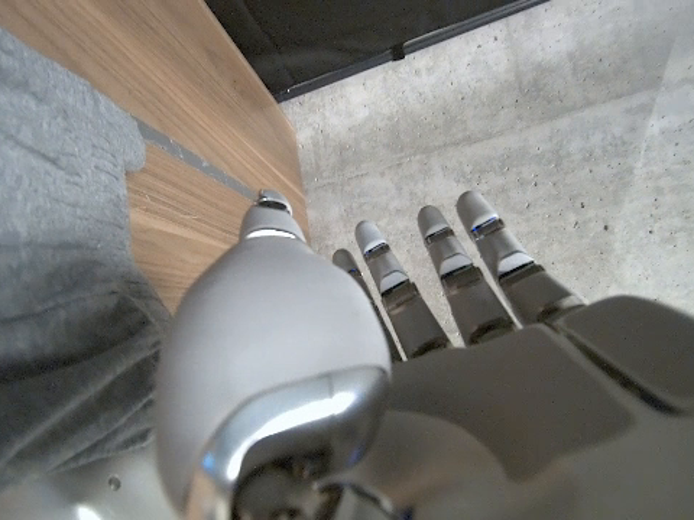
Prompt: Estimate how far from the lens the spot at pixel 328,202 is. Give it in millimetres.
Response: 765

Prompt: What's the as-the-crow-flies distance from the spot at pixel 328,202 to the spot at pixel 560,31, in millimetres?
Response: 571

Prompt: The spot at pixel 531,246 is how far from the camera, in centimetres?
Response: 65.5

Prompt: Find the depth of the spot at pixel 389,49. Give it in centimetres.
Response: 64.2

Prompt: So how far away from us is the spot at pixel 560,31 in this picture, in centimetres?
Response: 67.5

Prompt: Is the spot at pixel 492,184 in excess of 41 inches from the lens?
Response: No

